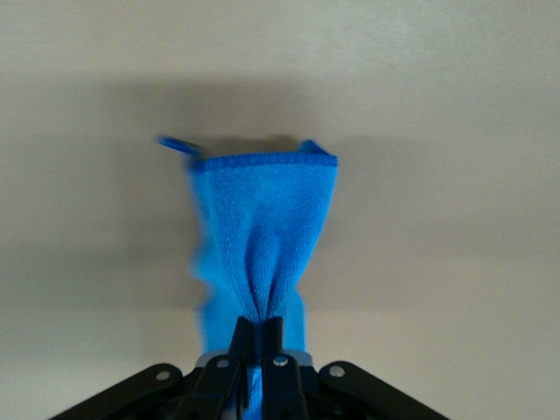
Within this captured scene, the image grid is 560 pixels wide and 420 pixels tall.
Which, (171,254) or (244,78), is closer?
(244,78)

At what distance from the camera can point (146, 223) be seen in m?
0.251

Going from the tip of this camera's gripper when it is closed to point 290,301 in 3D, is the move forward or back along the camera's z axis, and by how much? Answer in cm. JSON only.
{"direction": "forward", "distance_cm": 9.7}

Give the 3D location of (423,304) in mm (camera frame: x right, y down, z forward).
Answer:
(117, 77, 277)

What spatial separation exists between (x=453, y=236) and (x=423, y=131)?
0.085m

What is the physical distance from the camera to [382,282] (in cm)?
27.0

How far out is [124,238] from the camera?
0.254 meters

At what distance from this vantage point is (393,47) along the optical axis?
0.701 ft

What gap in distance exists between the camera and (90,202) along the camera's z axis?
24.6 cm

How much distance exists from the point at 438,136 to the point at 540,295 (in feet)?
0.542

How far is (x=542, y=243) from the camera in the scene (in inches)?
10.16

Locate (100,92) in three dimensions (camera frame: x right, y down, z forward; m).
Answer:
(-0.121, -0.079, 0.222)

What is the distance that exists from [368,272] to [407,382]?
0.412 ft

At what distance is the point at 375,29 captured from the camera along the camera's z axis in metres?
0.210

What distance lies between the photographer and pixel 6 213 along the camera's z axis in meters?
0.250

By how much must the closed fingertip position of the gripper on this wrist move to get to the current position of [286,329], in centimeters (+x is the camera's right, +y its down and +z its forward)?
(1.4, 2.3, 7.2)

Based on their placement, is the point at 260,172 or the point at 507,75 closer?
the point at 260,172

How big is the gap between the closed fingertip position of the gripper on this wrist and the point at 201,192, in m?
0.075

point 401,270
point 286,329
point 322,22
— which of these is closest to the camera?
point 322,22

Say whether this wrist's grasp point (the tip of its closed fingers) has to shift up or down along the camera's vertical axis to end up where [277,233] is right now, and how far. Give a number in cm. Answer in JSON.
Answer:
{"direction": "up", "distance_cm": 5.0}

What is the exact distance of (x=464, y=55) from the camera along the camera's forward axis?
0.704ft

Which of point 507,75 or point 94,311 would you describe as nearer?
point 507,75

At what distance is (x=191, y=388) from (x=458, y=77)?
0.763ft

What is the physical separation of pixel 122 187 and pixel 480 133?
0.833 feet

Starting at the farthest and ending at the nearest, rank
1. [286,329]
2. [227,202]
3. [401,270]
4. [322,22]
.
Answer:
[401,270], [286,329], [322,22], [227,202]

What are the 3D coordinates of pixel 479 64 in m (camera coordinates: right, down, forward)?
(0.127, -0.095, 0.216)

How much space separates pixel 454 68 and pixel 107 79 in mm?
226
